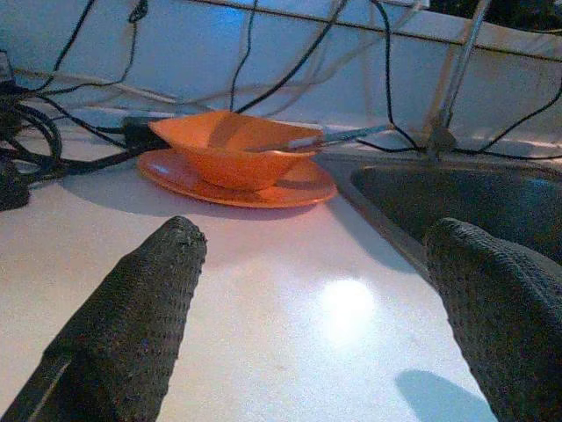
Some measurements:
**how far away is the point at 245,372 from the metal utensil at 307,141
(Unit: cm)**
25.6

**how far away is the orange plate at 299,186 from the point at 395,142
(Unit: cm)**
32.4

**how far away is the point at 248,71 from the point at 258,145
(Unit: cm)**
14.8

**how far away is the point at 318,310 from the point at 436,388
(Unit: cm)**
8.5

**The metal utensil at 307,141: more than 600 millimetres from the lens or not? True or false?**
False

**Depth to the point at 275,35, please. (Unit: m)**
0.543

